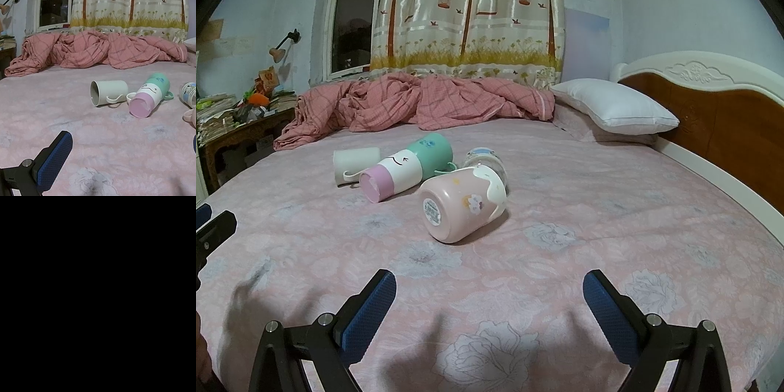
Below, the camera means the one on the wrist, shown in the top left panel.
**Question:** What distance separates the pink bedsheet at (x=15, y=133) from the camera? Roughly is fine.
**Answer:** That's 0.33 m.

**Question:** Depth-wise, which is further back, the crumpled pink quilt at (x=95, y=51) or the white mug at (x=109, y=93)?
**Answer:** The crumpled pink quilt is deeper.

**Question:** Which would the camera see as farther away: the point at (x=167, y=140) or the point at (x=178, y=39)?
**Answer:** Farther: the point at (x=178, y=39)

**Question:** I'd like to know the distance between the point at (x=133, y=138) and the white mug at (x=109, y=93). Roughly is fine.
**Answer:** ~0.19 m

